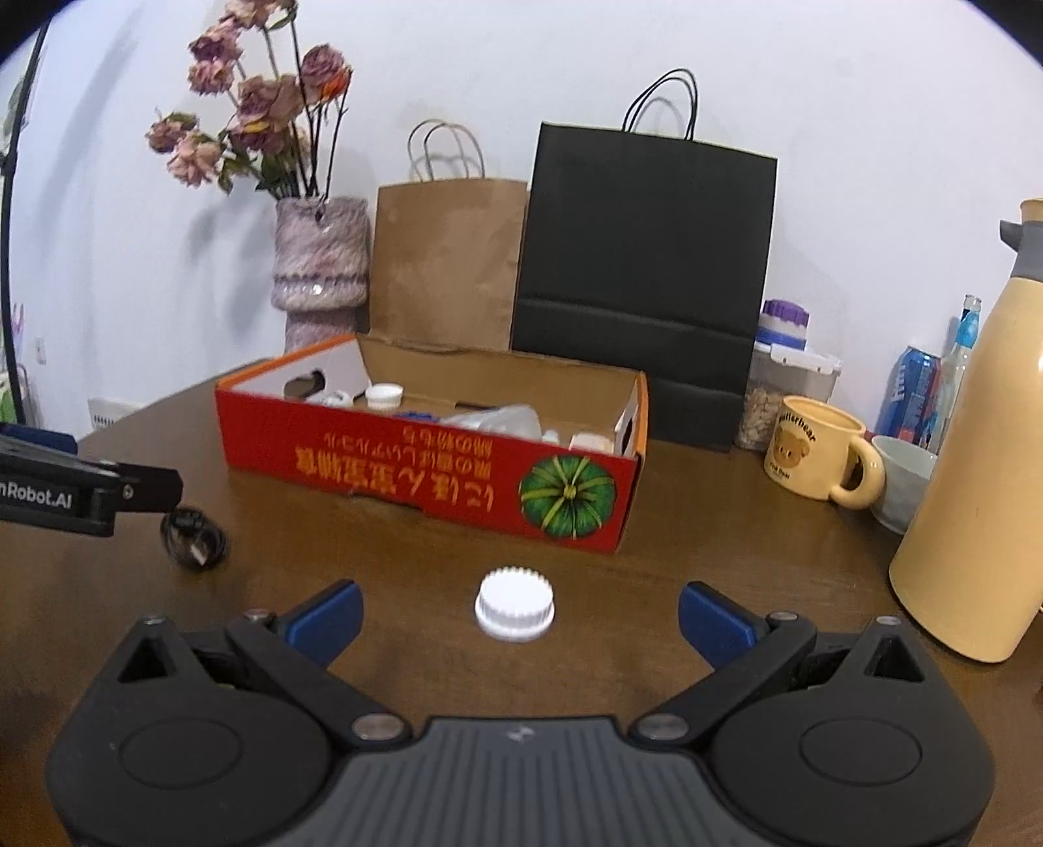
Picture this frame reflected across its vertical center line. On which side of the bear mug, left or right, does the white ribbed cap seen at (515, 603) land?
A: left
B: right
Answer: B: right
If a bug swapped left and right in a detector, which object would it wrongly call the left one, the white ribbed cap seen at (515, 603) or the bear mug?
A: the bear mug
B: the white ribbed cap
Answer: A: the bear mug
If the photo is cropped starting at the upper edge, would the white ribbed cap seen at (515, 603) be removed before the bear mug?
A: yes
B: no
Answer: B: no
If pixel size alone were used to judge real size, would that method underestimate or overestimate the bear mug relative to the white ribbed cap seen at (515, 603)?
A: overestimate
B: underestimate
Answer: B: underestimate
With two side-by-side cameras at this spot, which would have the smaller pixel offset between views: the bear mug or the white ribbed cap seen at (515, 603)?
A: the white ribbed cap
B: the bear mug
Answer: B: the bear mug
